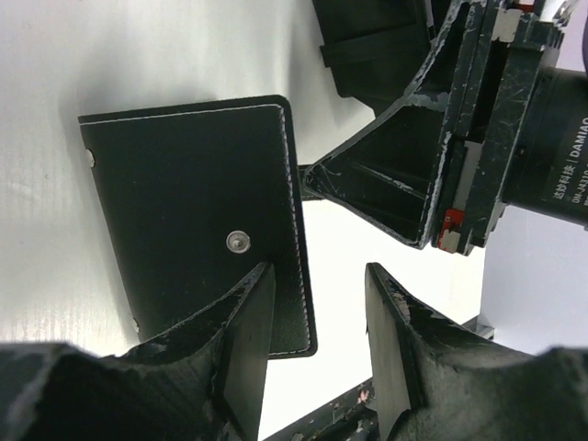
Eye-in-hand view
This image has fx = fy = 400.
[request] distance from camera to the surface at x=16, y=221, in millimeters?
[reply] About 150 mm.
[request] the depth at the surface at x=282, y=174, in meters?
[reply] It's 0.145 m away.
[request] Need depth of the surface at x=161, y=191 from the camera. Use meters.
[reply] The surface at x=161, y=191 sits about 0.156 m away.
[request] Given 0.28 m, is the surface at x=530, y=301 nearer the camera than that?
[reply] no
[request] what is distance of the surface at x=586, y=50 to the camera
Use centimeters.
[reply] Roughly 12.8 cm.
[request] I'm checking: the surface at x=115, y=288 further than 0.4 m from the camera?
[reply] no
